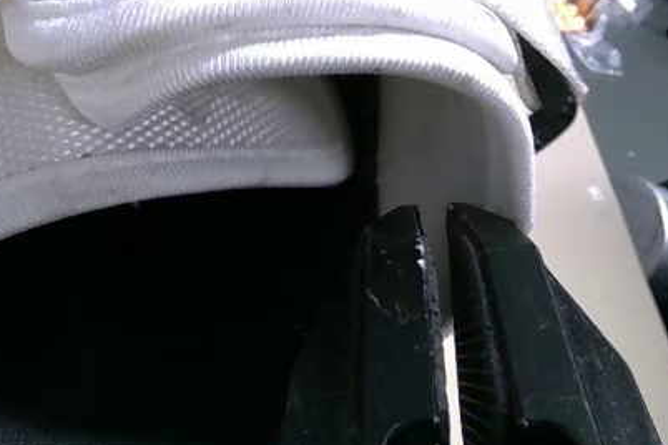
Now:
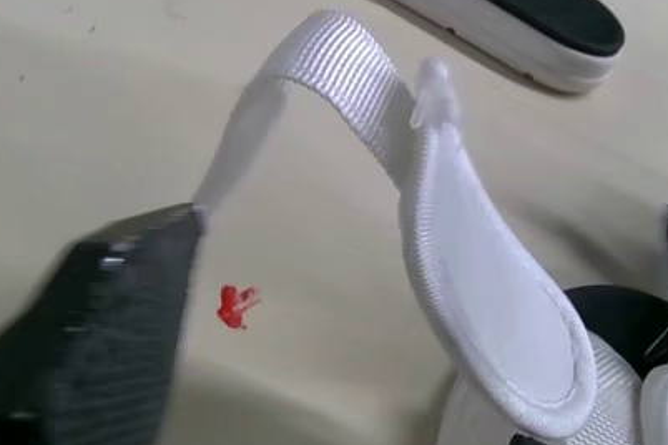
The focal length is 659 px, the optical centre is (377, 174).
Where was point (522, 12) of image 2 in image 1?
out of view
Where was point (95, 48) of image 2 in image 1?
out of view
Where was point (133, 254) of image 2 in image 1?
on the gripper
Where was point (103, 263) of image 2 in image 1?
on the gripper
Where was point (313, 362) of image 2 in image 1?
out of view
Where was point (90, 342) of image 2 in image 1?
on the gripper
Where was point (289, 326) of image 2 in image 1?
out of view
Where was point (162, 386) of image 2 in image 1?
on the gripper
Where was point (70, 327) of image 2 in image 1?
on the gripper
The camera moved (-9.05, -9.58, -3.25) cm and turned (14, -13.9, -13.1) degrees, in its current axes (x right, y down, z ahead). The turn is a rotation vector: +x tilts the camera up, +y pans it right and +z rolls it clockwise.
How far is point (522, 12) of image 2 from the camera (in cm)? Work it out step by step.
Same point in image 1: out of view, so can't triangulate
Depth ≈ 32.2 cm
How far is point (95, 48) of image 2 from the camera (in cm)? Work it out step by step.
Same point in image 1: out of view, so can't triangulate
Depth ≈ 23.2 cm
